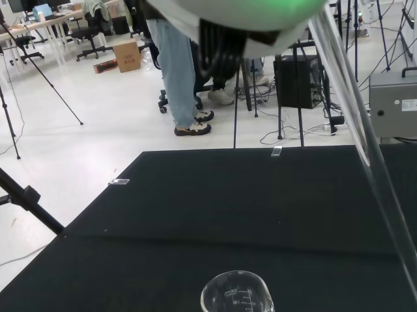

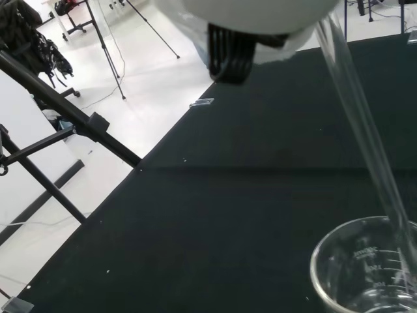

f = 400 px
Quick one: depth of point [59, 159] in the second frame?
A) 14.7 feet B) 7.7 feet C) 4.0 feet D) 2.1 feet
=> B
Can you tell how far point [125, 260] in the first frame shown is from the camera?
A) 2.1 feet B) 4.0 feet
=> A
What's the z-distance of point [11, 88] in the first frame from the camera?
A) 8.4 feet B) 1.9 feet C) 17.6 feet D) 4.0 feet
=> C
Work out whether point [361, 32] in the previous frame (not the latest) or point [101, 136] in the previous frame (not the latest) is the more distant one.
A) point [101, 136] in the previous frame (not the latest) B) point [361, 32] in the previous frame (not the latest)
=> B
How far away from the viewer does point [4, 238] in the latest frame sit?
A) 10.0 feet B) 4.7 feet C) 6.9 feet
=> C
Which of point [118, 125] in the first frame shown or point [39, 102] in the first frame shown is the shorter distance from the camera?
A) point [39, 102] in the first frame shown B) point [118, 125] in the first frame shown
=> B
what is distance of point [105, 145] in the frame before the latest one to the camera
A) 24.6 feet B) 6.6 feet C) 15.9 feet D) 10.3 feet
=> D
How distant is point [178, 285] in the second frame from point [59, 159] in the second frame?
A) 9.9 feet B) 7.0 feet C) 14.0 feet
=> B
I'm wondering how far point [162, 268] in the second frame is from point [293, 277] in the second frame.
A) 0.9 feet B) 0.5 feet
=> B
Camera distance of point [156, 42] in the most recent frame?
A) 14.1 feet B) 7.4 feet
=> A
